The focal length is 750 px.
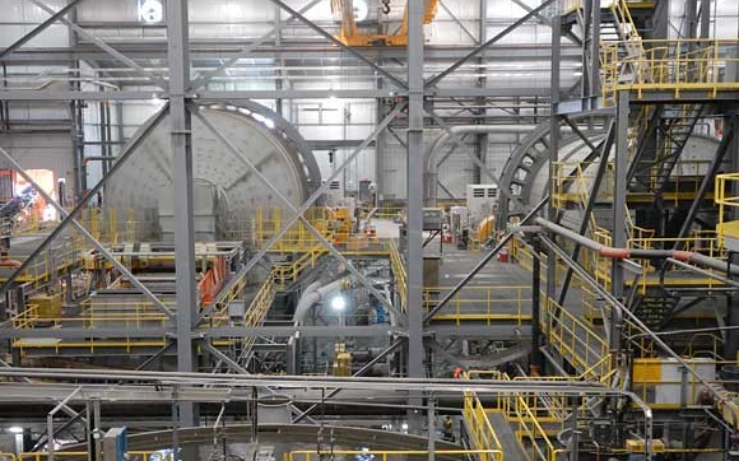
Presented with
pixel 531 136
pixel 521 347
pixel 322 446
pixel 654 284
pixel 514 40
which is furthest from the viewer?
pixel 514 40

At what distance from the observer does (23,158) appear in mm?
40750

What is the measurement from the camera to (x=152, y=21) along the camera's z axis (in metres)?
39.2

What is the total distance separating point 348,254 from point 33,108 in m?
23.3

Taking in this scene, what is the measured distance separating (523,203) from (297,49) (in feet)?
48.4

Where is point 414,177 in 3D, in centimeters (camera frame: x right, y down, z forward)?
(99, -116, 1648)

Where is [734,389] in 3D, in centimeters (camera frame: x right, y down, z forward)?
(724, 315, 1500)

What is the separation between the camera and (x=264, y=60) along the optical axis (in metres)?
40.8

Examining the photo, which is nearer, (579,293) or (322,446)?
(322,446)

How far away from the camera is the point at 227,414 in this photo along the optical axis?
1911cm

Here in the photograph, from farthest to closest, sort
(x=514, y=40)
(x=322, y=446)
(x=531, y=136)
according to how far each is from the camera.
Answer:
(x=514, y=40), (x=531, y=136), (x=322, y=446)

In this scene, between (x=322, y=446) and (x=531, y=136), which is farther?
(x=531, y=136)

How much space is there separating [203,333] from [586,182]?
505 inches

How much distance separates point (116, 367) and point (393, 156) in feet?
89.2

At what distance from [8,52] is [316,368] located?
13077mm

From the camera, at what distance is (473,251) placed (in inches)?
1189

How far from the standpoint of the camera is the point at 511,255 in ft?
92.6

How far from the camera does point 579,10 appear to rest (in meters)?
17.5

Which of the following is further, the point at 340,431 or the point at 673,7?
the point at 673,7

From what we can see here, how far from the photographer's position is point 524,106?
39.6 metres

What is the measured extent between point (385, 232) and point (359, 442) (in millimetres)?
18855

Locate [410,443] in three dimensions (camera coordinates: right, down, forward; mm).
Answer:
(692, 3572, 12457)

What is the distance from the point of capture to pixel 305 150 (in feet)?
89.9
